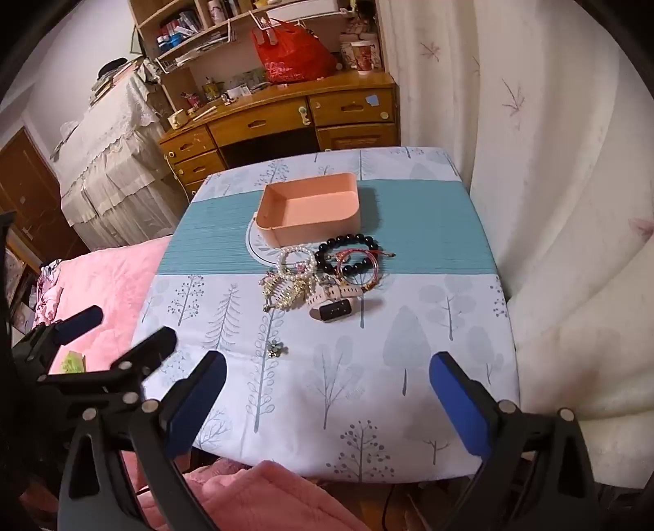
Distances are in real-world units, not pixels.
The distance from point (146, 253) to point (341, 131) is 0.908 m.
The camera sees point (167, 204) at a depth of 1.205 m.
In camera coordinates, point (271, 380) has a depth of 0.307 m.
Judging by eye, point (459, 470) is 0.201 m from the camera.
